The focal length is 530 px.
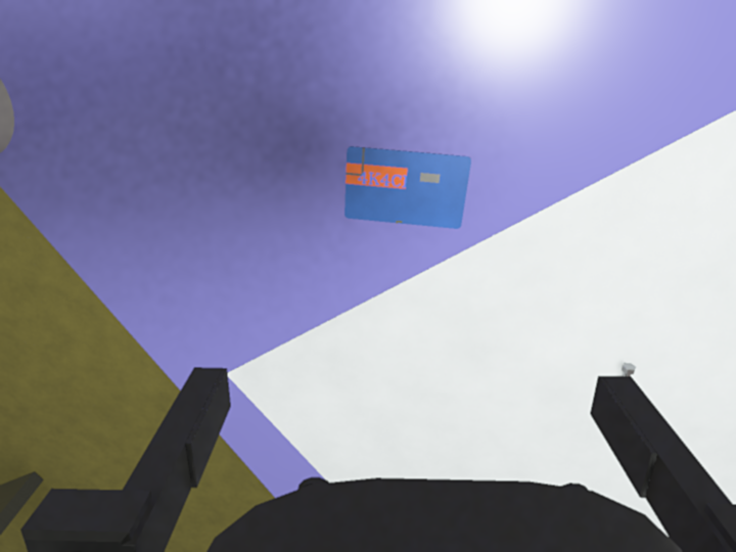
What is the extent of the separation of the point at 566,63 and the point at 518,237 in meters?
0.119

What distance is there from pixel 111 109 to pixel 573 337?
0.385 m

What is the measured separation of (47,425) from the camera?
5.462 feet

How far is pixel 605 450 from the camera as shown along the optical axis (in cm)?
47.5

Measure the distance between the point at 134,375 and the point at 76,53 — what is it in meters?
1.330

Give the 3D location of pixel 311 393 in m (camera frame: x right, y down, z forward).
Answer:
(-0.052, 0.106, 0.480)

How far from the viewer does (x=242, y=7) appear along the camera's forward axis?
12.99 inches

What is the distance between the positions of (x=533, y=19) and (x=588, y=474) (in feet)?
1.299

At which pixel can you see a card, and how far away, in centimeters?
[406,187], 37.5 centimeters

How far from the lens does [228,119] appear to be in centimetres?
36.5

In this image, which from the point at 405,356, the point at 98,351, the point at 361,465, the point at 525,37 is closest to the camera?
the point at 525,37

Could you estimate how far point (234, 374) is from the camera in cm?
47.9

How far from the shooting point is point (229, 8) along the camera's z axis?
1.086 ft

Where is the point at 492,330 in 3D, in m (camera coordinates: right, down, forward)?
(0.100, 0.044, 0.426)

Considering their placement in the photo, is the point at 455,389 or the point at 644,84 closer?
the point at 644,84

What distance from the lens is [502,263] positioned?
39.6 cm

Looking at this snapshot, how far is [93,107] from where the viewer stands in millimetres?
372

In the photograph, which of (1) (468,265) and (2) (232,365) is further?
(2) (232,365)
